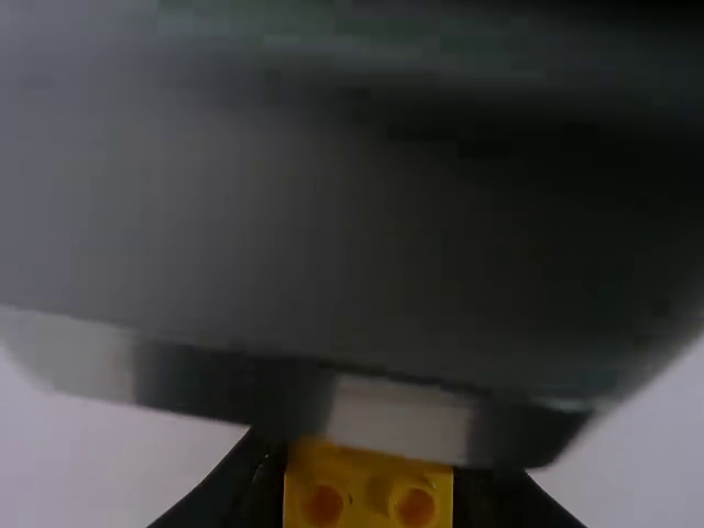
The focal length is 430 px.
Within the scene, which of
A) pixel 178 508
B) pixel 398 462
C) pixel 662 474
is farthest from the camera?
pixel 662 474

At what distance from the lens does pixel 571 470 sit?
133 mm

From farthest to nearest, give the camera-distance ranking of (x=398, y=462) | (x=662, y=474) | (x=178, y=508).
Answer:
(x=662, y=474) > (x=398, y=462) > (x=178, y=508)

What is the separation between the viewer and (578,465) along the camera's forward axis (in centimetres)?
13.3

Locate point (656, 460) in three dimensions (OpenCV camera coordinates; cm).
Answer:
(9.1, 5.9, 13.1)

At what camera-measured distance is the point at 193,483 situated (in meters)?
0.142

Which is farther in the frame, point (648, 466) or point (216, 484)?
point (648, 466)

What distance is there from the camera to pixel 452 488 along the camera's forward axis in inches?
3.19

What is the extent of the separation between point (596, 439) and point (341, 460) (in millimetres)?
94

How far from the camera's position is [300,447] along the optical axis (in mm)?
83

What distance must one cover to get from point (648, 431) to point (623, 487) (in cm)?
1.9

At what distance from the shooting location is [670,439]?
0.131 m

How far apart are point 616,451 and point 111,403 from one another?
166 millimetres

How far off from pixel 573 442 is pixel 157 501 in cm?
13.7

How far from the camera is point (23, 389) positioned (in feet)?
0.489

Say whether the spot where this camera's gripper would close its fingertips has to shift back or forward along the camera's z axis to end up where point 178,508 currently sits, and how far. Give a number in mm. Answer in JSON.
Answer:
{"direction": "back", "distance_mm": 42}

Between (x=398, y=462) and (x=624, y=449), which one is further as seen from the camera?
(x=624, y=449)

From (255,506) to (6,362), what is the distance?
13.9 cm

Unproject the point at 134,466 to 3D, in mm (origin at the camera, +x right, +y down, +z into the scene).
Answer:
(-77, 67, 144)

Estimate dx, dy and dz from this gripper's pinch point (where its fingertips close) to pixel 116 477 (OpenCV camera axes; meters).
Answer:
(-0.084, 0.037, 0.050)

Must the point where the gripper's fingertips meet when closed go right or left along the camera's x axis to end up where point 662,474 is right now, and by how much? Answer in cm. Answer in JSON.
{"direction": "right", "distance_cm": 9.2}

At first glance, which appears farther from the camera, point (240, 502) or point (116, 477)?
point (116, 477)

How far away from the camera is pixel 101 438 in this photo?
146 millimetres

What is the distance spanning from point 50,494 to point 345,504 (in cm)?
12.7

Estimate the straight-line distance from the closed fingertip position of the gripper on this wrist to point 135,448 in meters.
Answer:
0.096

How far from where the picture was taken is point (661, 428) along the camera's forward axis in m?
0.132

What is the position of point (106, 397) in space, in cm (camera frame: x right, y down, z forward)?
(-8.7, 4.4, 14.6)
